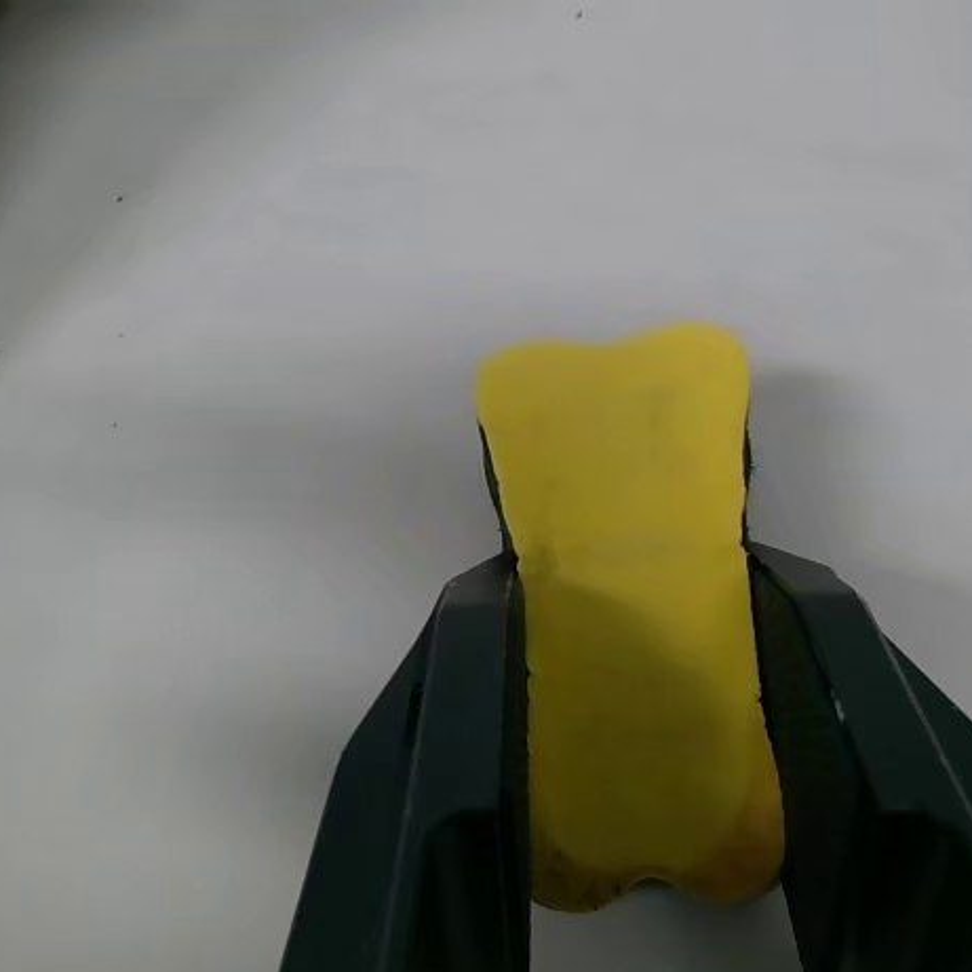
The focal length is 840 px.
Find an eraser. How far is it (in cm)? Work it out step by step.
Pixel: (629, 612)
Endpoints: (608, 342), (651, 878)
Size in pixels = sqrt((651 - 608)^2 + (878 - 342)^2) = 538 px
Real size: about 6.2 cm
Depth = focal length * real size / size in pixels = 840 * 6.2 / 538 = 9.7 cm
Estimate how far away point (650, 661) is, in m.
0.087
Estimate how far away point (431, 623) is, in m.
0.083
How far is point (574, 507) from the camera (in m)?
0.096
